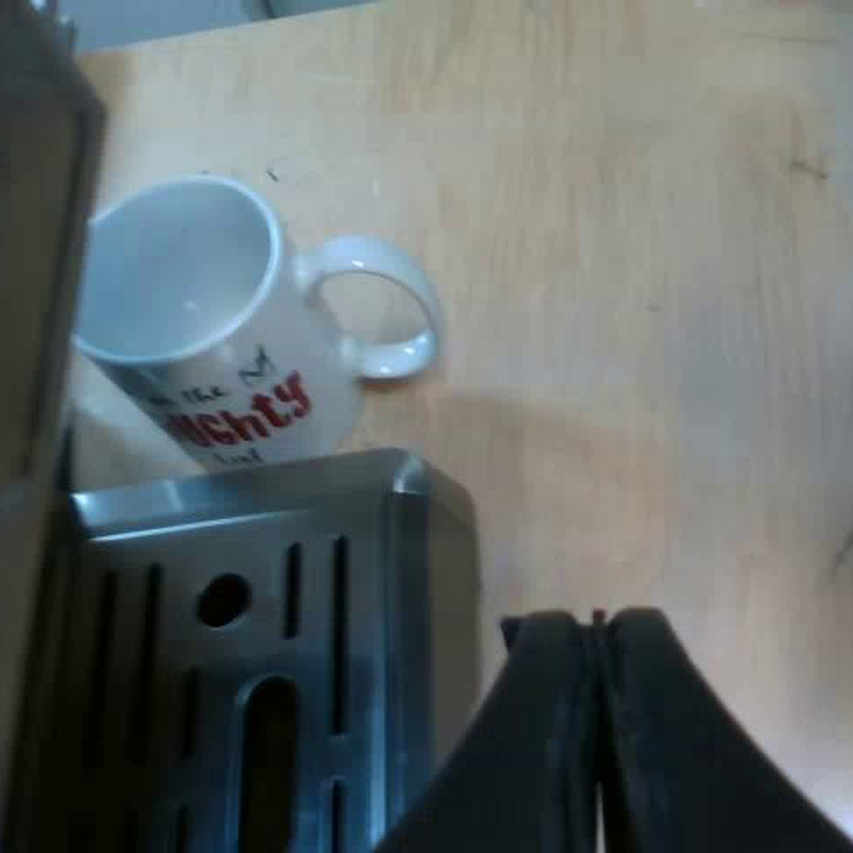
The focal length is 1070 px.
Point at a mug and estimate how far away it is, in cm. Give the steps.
Position in the image: (182, 306)
Endpoints: (129, 196), (354, 408)
Size in the image = √((354 - 129)² + (408 - 196)²) = 309 px
Physical size ≈ 11.2 cm
Distance from the camera = focal length · physical size / size in the image = 1070 · 11.2 / 309 = 38.8 cm
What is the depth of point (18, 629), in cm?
16.1
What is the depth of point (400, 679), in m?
0.33
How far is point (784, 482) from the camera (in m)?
0.40
